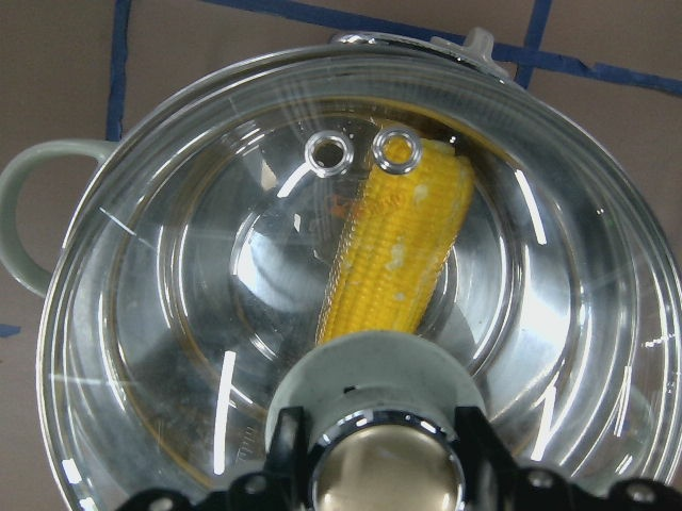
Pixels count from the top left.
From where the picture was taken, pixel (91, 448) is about 197 mm away.
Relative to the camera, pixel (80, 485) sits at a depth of 188 mm.
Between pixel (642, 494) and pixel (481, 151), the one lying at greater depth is pixel (481, 151).
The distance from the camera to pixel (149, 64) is 298 mm.
